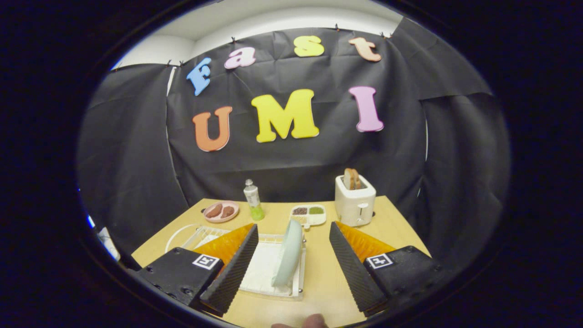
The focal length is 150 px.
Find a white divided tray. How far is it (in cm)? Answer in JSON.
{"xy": [309, 215], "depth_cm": 60.7}
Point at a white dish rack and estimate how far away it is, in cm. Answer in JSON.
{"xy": [268, 269], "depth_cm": 31.6}
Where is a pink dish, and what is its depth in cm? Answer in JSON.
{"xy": [221, 212], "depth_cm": 65.4}
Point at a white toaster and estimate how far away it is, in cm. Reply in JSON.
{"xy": [355, 200], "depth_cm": 46.3}
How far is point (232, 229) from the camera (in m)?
0.523
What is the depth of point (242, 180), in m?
0.824
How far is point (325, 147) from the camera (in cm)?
73.6
